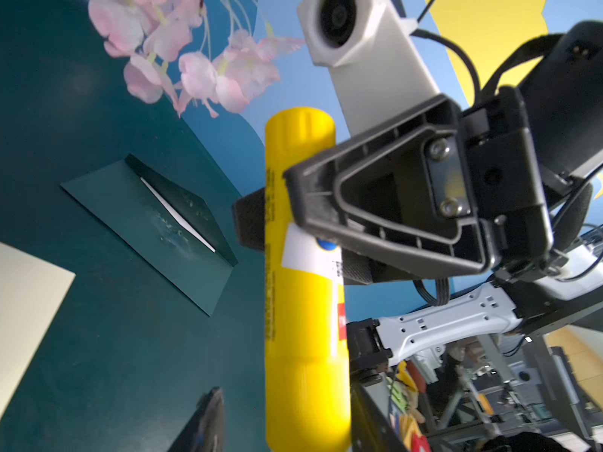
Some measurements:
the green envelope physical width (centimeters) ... 10.9
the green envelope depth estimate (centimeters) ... 31.3
